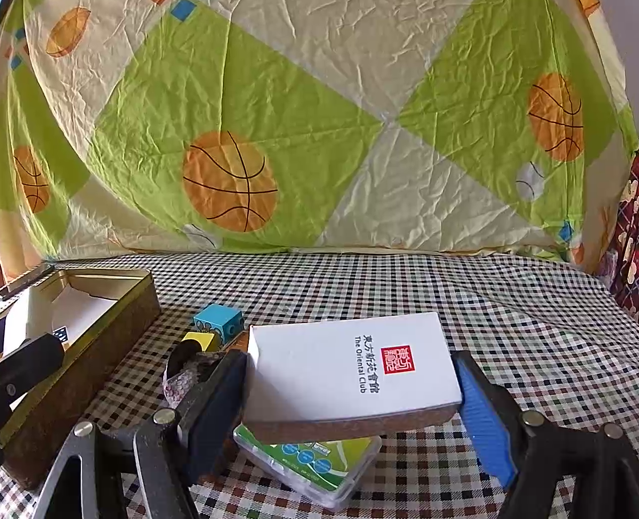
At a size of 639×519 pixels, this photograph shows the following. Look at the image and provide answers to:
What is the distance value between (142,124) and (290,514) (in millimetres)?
532

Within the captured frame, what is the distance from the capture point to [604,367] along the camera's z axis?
19.0 cm

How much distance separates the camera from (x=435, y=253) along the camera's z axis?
467mm

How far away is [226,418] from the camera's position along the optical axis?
0.09 m

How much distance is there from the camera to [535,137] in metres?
0.38

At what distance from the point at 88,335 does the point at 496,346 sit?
0.38 meters

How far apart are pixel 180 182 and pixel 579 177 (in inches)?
26.36

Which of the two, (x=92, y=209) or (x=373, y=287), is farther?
(x=92, y=209)

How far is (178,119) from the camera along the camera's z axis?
1.333ft

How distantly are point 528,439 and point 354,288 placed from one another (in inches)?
12.95

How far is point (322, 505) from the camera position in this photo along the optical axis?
12.9cm

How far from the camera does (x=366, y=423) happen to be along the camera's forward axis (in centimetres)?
9.1

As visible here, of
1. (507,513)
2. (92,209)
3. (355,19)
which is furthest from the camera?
(92,209)

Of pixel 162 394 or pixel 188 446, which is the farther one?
pixel 162 394

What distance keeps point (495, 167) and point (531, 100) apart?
0.14 meters

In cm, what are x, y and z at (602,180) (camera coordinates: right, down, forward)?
(55.3, -16.8, 40.4)

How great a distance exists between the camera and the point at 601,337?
230 mm

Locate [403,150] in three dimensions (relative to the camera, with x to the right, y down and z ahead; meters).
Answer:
(0.118, -0.158, 0.414)

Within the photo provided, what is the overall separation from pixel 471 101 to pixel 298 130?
10.36 inches

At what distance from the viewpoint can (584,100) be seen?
13.50 inches

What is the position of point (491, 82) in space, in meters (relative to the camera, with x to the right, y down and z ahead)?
(0.256, -0.278, 0.363)

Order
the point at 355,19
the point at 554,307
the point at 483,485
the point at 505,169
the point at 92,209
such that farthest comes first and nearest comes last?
the point at 92,209, the point at 505,169, the point at 355,19, the point at 554,307, the point at 483,485

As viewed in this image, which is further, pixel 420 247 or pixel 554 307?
pixel 420 247
